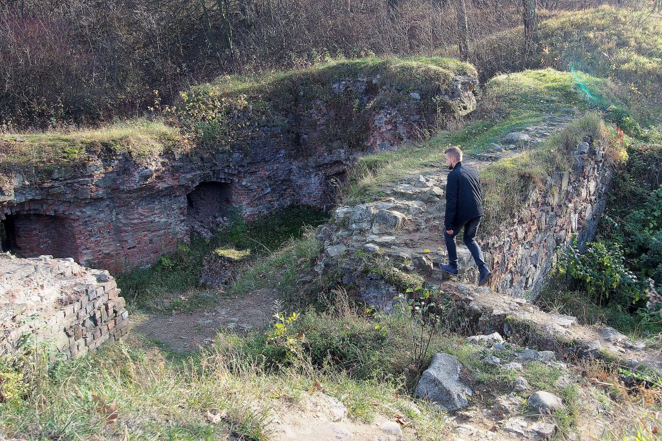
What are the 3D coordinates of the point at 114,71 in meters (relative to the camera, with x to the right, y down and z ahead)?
(-6.19, -4.26, 14.79)

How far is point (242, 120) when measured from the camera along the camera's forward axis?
1154 cm

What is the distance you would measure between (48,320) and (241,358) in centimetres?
205

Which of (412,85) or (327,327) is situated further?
(412,85)

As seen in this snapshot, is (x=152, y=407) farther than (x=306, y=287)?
No

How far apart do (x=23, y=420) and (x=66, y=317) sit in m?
2.55

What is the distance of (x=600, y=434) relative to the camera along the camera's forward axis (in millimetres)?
3291

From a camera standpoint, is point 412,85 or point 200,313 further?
point 412,85

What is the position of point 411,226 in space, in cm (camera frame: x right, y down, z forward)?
(98, 7, 632)

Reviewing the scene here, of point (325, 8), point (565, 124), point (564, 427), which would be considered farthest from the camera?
point (325, 8)

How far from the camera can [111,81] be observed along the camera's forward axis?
14.6m

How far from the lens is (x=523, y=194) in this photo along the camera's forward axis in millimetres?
6930

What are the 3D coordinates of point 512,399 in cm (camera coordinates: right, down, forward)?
(128, 127, 365)

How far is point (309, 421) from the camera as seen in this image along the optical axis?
3342mm

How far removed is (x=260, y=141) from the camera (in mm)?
11656

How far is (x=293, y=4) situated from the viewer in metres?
16.2

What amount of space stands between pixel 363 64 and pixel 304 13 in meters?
4.74

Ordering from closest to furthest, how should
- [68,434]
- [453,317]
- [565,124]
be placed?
[68,434], [453,317], [565,124]

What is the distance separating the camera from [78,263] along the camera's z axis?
31.1 ft

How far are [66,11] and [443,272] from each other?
1478 centimetres

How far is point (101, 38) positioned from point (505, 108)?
1178 cm

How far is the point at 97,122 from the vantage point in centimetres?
1295

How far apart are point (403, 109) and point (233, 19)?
7.69m
